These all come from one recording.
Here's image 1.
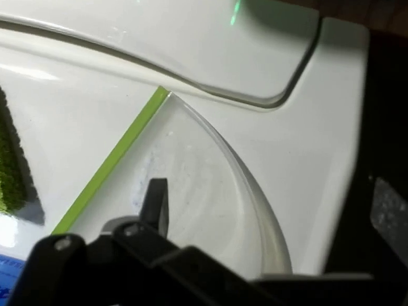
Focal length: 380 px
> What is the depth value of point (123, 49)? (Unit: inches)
15.0
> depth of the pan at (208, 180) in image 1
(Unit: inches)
14.7
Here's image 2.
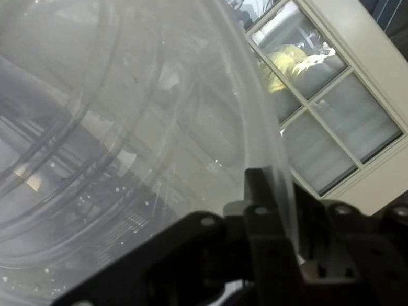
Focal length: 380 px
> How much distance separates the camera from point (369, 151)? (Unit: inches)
52.6
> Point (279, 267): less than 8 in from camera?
yes
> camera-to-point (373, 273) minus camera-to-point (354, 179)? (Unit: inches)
-49.8
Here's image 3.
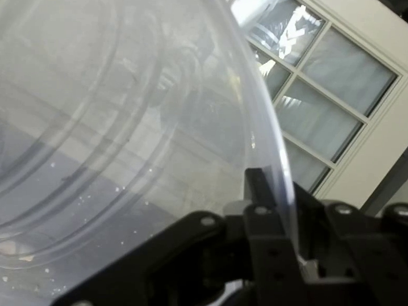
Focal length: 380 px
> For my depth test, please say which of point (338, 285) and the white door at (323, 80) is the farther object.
white door at (323, 80)
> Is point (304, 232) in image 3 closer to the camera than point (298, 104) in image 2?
yes
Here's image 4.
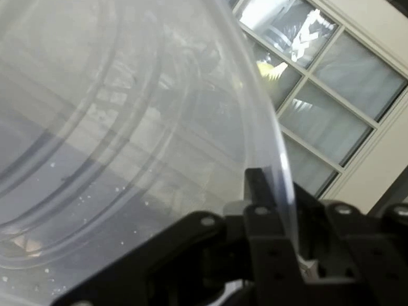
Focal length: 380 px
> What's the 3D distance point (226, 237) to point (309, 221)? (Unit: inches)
1.1
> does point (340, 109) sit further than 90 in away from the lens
no
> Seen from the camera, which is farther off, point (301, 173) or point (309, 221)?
point (301, 173)
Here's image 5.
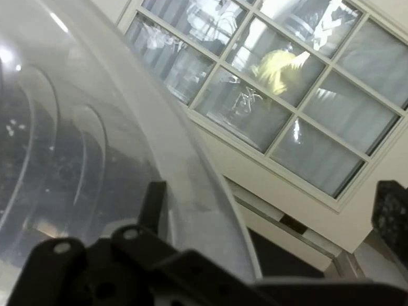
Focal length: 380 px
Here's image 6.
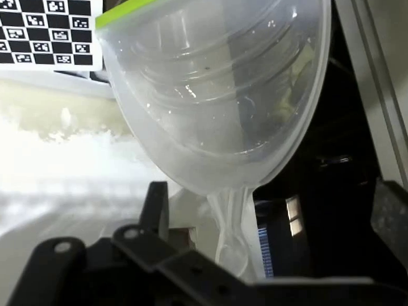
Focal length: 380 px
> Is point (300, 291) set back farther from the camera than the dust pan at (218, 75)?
no
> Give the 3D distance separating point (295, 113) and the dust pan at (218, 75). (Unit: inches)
3.3
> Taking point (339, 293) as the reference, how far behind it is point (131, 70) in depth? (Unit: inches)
11.0
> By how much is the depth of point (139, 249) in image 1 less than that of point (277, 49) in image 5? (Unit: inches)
44.0
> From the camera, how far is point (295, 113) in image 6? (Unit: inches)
11.0
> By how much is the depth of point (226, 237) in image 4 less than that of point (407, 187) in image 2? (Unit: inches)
48.5
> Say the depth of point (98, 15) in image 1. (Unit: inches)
15.4
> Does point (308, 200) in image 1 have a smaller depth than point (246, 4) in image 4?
yes
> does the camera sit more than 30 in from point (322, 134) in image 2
yes
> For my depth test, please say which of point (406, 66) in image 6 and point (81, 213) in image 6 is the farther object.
point (406, 66) in image 6
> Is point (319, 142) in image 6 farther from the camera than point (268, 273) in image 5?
yes
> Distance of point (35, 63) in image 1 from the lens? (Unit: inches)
14.8
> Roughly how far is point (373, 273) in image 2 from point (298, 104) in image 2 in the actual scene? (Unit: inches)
49.2
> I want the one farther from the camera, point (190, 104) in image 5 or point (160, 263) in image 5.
point (190, 104) in image 5
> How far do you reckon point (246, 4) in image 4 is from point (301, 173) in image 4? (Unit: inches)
23.3
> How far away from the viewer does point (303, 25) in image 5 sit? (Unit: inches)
47.4
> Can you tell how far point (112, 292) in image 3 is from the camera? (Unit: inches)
3.5
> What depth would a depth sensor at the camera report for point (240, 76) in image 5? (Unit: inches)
49.0
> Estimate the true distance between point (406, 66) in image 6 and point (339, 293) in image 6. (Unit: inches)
57.1
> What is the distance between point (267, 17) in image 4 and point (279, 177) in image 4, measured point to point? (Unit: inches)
44.4
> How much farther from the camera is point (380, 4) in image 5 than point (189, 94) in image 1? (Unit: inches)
31.6
